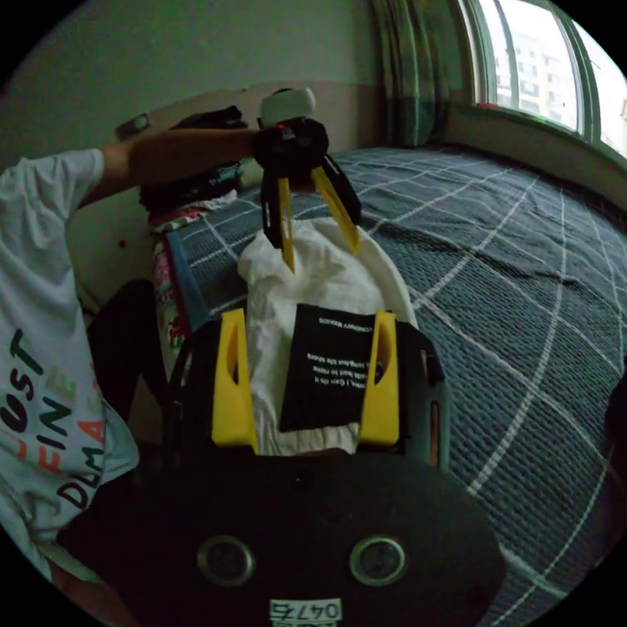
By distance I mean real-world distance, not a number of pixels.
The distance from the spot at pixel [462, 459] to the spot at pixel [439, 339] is 0.169 meters.
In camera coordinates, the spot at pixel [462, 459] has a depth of 0.173 meters.
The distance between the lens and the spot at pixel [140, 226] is 1.130 meters.
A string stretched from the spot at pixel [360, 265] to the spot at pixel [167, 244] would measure 0.692 meters.
